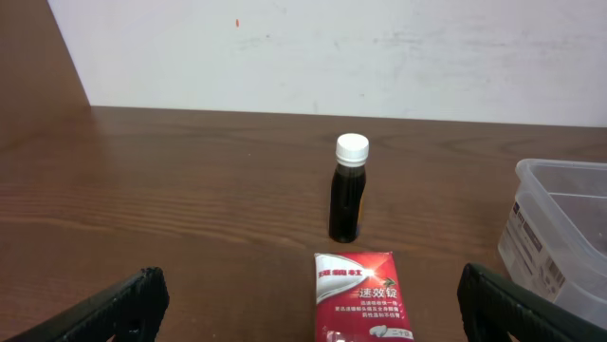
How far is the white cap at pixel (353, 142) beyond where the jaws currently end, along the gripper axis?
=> Around 19.3 cm to go.
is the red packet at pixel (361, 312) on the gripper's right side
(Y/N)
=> Y
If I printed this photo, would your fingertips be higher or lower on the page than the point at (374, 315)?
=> The fingertips are higher in the photo.
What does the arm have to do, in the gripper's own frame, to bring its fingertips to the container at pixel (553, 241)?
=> Using the gripper's own axes, the move from the fingertips to the container at pixel (553, 241) is 18.6 cm to the right, 7.5 cm down and 11.2 cm forward.
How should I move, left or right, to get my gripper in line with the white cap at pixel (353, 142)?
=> Right, judging by the image.
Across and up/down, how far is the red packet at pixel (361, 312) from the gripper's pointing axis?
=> The gripper should go 4.1 cm to the right and 11.9 cm down.
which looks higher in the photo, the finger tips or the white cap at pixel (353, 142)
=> The white cap at pixel (353, 142) is higher in the photo.
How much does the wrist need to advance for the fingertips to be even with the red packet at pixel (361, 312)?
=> Still 8.6 cm.
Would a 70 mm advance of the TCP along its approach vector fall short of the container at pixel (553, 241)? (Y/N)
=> Y
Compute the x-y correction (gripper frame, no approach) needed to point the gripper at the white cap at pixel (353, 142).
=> The alignment correction needed for the white cap at pixel (353, 142) in gripper coordinates is 4.3 cm to the right and 2.8 cm down.
